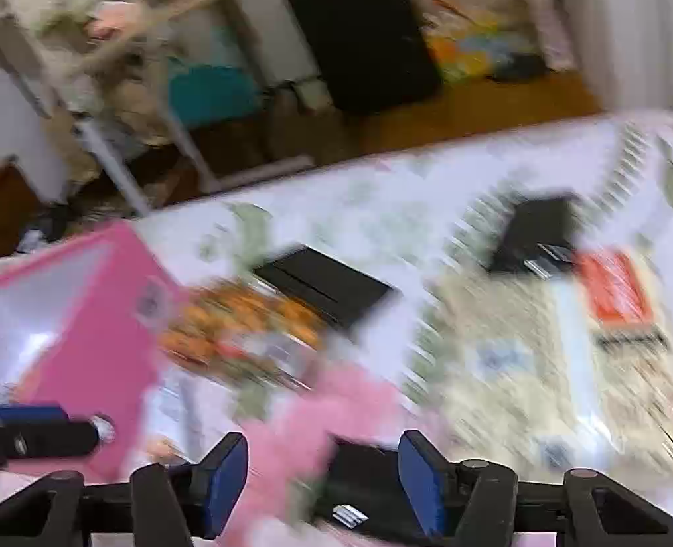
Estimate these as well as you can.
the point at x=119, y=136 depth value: 1715 mm
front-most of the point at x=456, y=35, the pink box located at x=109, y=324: the pink box located at x=109, y=324
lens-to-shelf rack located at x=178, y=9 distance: 865 mm
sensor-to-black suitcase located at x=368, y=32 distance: 1417 mm
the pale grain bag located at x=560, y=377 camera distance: 221 mm
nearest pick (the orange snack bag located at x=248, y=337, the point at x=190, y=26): the orange snack bag located at x=248, y=337
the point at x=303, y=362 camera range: 334 mm
